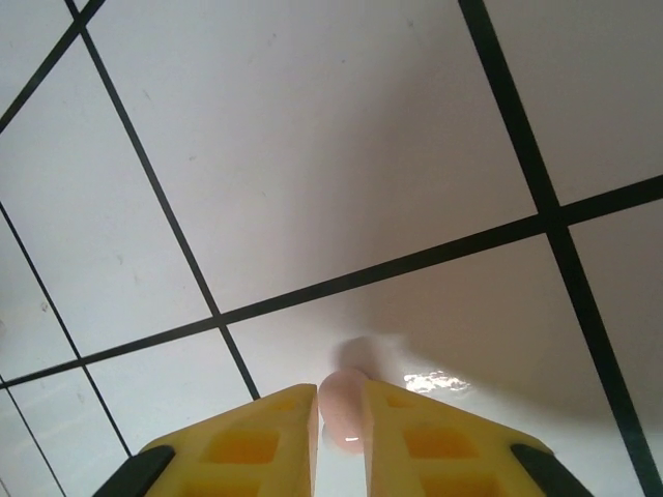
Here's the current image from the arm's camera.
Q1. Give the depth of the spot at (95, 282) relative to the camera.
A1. 16.0 centimetres.

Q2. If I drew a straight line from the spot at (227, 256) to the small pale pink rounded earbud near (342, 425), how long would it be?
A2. 5.8 centimetres.

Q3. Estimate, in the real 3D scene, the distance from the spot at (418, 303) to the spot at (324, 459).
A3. 6.6 centimetres.

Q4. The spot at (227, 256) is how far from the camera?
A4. 12.2 centimetres.

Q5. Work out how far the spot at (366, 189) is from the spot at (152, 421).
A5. 14.3 centimetres.

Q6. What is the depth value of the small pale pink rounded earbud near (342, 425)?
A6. 11.1 centimetres.

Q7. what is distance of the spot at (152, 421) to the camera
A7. 17.2 centimetres.

